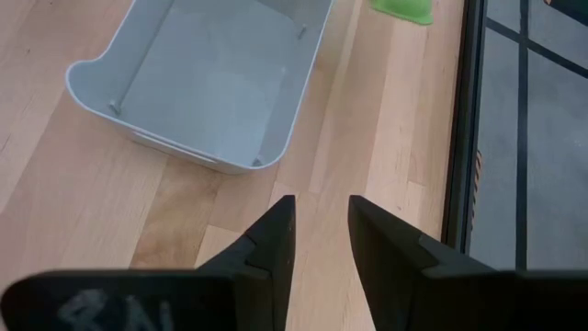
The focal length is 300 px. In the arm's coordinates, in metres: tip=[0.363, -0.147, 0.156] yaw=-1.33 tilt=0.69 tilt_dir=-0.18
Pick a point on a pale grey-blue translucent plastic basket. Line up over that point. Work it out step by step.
Pale grey-blue translucent plastic basket: pixel (109, 83)
Where the gripper would land: (245, 232)
Gap right in the picture: about -0.113 m
Gap up in the picture: about 0.106 m
Picture right, in the arm's axes = (cos(yaw), sin(yaw)) = (cos(-1.33), sin(-1.33)) = (0.238, -0.971)
Picture up, in the arm's axes = (-sin(yaw), cos(yaw)) = (0.971, 0.238)
Move = gap right * picture right + gap up * picture up = -0.113 * (0.238, -0.971) + 0.106 * (0.971, 0.238) = (0.076, 0.135) m
Target = tip + move = (0.363, -0.147) + (0.076, 0.135) = (0.439, -0.012) m
Distance to move = sqrt(0.076^2 + 0.135^2) = 0.155 m
Lined up to begin with (within 0.02 m)? 0.155 >= 0.02, so no
